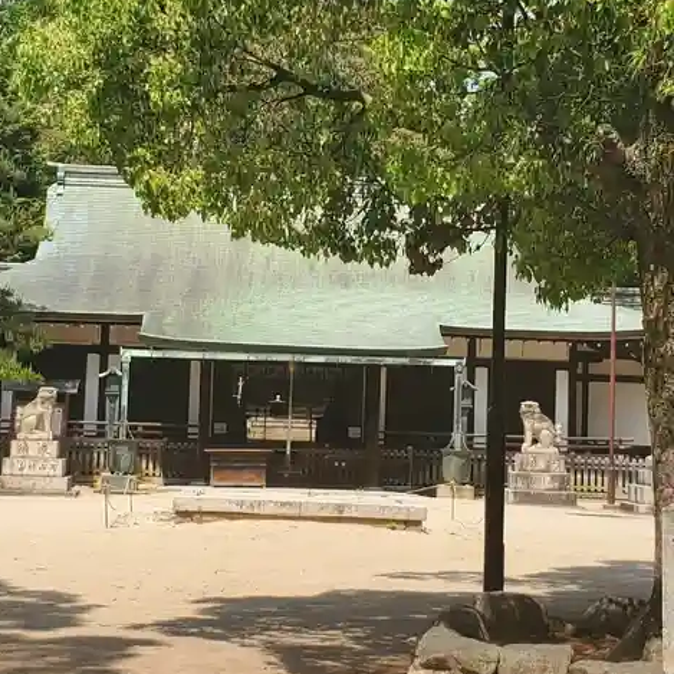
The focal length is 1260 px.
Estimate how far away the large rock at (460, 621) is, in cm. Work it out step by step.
Edge pixels: (440, 614), (491, 641)
True size ≈ 37.5 cm
Size in pixels = √((491 − 440)² + (641 − 614)²) = 58 px
Depth = focal length × true size / size in pixels = 1260 × 37.5 / 58 = 814.7 cm
